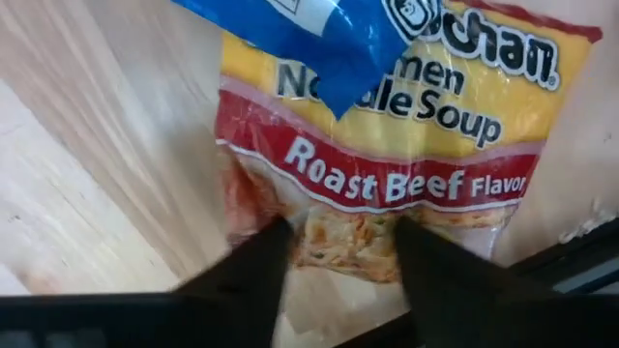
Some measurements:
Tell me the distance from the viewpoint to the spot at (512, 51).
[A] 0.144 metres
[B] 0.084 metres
[B] 0.084 metres
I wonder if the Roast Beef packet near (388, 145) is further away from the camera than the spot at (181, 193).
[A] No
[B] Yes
[A] No
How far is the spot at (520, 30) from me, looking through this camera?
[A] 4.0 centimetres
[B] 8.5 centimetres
[B] 8.5 centimetres
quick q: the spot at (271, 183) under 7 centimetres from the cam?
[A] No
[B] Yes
[A] No
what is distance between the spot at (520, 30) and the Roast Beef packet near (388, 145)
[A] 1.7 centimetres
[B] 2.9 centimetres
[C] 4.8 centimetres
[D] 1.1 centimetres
[C] 4.8 centimetres
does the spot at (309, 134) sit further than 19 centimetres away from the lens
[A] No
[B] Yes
[A] No
